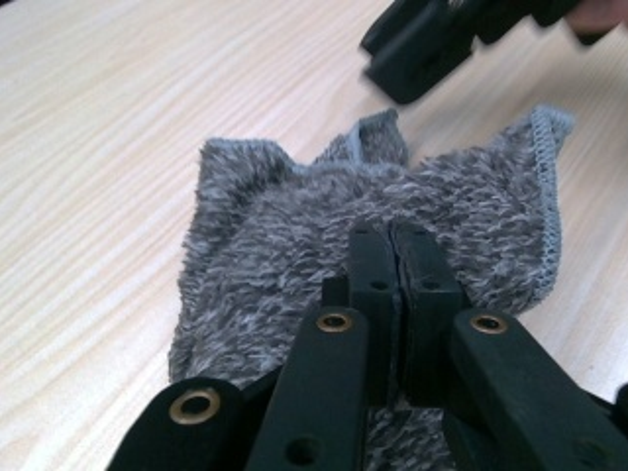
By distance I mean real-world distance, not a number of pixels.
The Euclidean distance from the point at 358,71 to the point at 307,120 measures 5.0 centimeters.
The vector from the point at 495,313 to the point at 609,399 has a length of 9.5 centimeters.
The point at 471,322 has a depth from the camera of 7.2 centimeters.
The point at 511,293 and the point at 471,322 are 3.9 centimeters apart.
